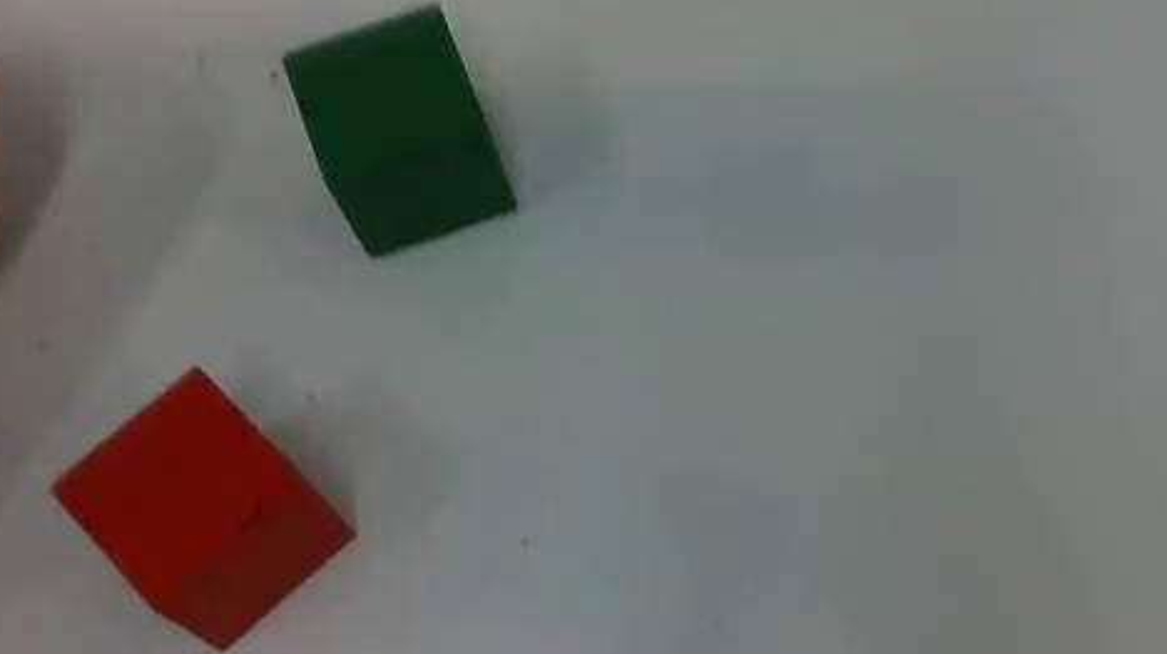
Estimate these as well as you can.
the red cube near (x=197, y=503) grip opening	65 millimeters
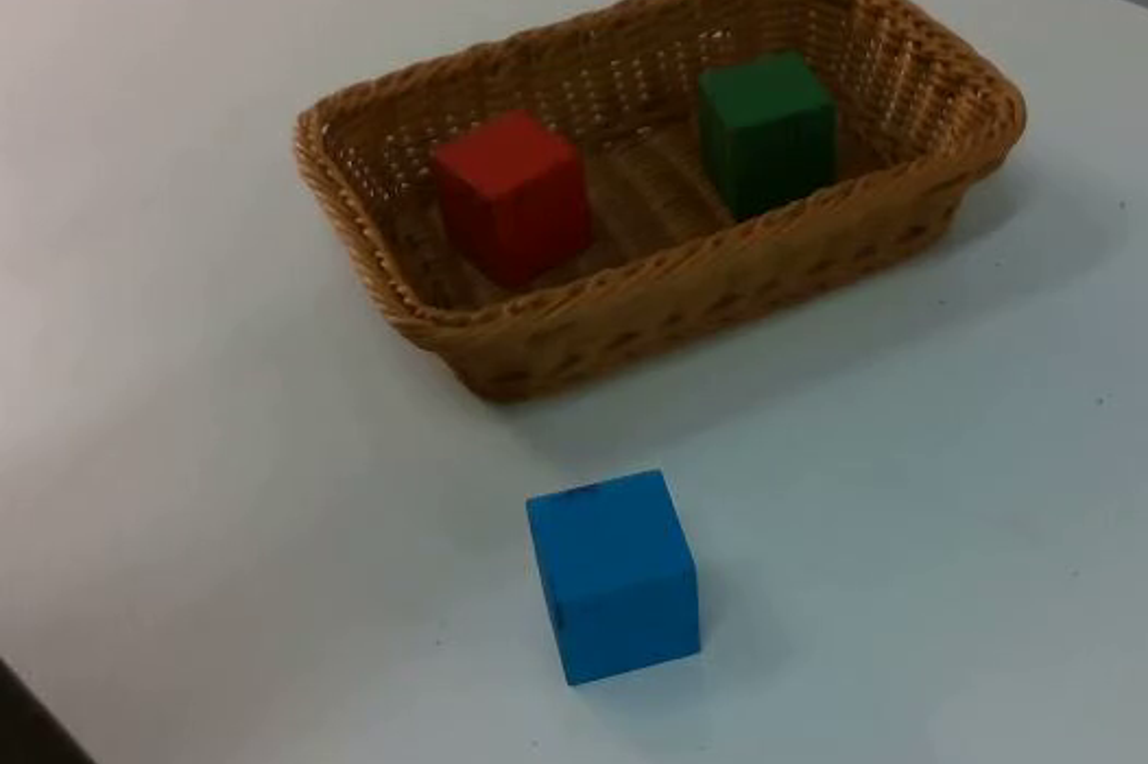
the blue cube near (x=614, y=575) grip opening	51 millimeters
